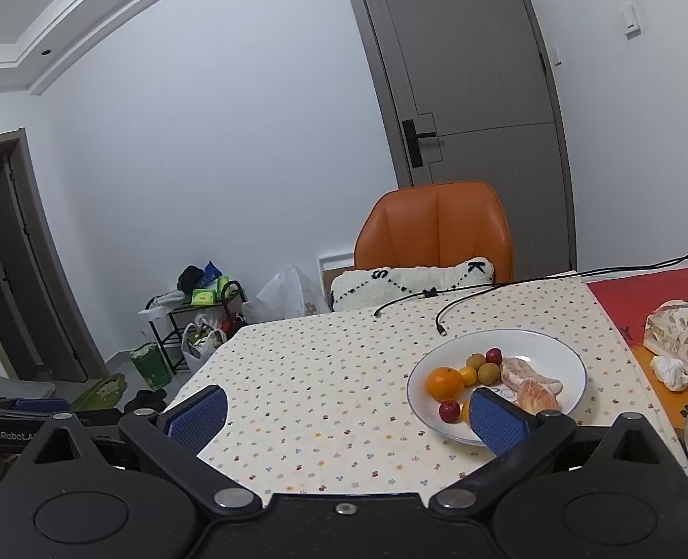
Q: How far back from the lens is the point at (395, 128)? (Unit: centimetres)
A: Approximately 169.5 cm.
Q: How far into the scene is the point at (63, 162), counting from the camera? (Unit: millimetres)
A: Depth: 2088 mm.
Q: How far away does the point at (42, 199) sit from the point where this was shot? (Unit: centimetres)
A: It's about 217.0 cm away.
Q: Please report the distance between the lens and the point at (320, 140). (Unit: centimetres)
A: The camera is 179.1 cm from the point at (320, 140).
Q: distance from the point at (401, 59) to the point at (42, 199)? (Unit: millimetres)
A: The distance is about 2662 mm.
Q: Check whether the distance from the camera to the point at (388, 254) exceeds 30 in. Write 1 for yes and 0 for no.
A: 1
